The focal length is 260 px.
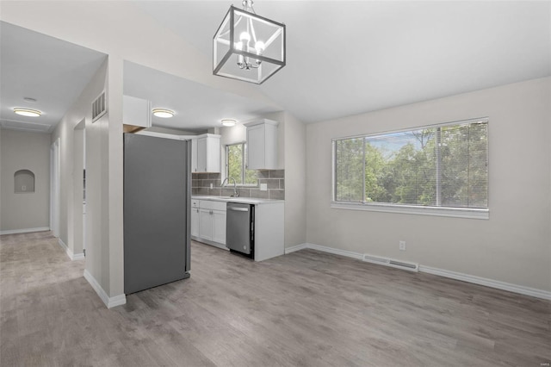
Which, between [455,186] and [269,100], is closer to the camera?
[455,186]

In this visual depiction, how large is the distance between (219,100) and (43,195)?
5596mm

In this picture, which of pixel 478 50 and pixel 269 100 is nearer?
pixel 478 50

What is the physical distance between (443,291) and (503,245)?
85 cm

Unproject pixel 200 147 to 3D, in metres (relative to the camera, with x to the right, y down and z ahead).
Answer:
(-1.68, -0.80, 5.77)

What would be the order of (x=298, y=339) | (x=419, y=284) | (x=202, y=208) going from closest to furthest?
(x=298, y=339), (x=419, y=284), (x=202, y=208)

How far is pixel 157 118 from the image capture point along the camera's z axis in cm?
497

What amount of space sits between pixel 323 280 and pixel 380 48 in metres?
2.70

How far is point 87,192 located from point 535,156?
4968 mm

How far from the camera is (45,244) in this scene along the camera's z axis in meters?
4.95

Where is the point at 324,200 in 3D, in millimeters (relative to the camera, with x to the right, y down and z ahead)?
(852, 294, 4527)

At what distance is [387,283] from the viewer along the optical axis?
305cm

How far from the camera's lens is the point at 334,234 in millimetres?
4379

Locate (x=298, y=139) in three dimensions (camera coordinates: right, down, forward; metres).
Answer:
(0.41, -0.78, 4.67)

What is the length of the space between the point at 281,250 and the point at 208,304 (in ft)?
6.37

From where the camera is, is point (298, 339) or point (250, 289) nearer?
point (298, 339)

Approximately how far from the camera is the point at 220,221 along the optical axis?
15.0ft

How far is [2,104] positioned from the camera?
3990mm

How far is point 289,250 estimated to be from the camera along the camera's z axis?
445 cm

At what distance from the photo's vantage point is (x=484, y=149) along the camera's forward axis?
301cm

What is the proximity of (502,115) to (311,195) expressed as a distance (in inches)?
110

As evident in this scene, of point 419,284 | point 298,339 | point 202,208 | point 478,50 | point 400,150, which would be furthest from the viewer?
point 202,208

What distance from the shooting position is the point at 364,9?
7.72 ft
